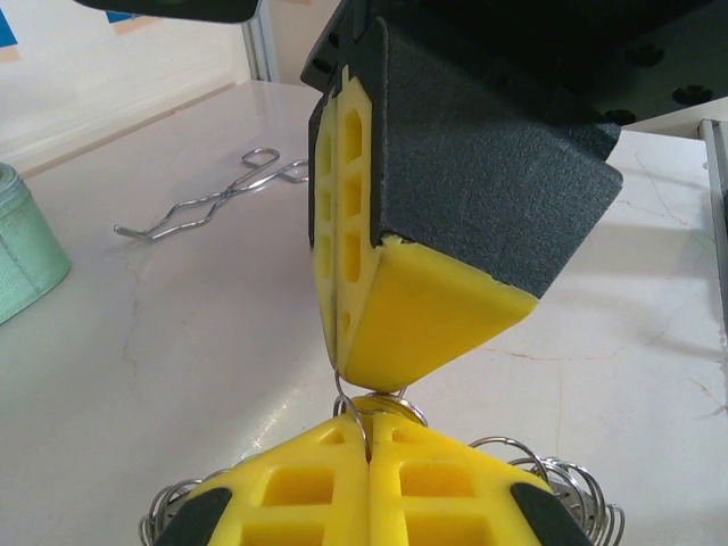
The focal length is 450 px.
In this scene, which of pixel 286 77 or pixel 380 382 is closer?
pixel 380 382

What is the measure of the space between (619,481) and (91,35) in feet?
2.43

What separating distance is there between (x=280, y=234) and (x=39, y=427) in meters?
0.23

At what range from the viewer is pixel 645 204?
1.405ft

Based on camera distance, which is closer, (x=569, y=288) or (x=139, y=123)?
(x=569, y=288)

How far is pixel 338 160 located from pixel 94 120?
668mm

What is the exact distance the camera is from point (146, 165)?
0.54 metres

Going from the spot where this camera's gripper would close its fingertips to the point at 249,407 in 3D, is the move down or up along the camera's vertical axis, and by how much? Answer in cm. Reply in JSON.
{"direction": "down", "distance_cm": 4.7}

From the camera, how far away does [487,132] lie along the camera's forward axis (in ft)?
0.25

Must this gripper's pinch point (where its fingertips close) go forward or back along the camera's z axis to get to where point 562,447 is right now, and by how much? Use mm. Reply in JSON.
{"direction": "forward", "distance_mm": 148}

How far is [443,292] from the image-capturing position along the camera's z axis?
7.7 cm

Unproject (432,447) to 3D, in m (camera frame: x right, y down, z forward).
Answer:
(0.012, 0.030, 0.076)

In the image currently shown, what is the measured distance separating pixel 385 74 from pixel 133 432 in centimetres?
26.5

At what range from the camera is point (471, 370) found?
285 mm

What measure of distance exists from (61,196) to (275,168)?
0.24m

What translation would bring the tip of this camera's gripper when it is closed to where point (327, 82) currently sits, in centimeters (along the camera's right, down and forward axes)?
(-1.3, -9.1, 3.9)

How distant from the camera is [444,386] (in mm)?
277

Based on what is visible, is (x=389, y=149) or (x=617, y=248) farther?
(x=617, y=248)

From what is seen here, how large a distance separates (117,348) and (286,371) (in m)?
0.12

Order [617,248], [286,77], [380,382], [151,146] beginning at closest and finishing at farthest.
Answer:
[380,382]
[617,248]
[151,146]
[286,77]

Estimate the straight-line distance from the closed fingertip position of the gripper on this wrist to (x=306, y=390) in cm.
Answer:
19.2

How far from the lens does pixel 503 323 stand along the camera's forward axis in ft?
0.28

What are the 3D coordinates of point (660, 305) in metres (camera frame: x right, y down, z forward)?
(0.215, 0.024, 0.322)

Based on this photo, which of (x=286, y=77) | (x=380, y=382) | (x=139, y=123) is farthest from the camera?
(x=286, y=77)

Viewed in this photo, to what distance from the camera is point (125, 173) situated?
527 mm

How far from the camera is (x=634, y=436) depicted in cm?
24.5

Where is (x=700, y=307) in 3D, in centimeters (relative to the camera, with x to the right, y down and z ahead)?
(24.1, 2.5, 31.9)
